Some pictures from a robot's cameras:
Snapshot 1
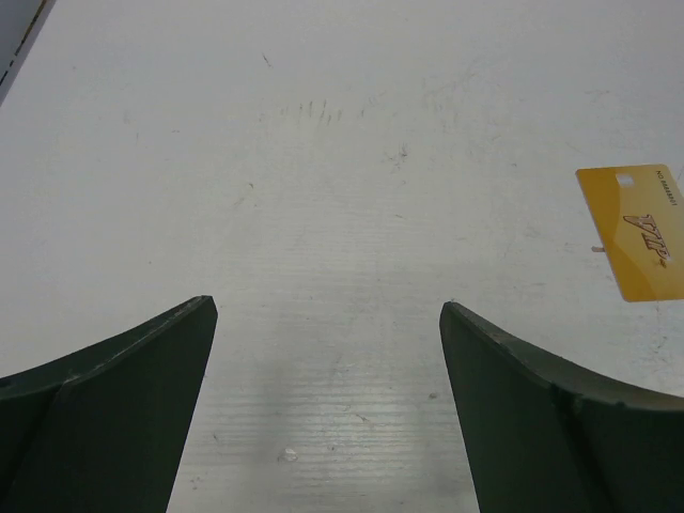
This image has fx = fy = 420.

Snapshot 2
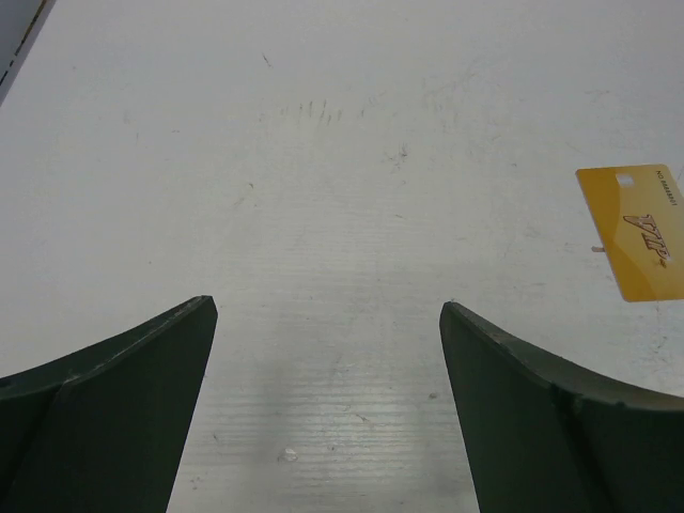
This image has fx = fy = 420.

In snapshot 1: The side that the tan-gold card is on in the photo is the right.
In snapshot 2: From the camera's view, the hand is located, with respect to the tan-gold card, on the left.
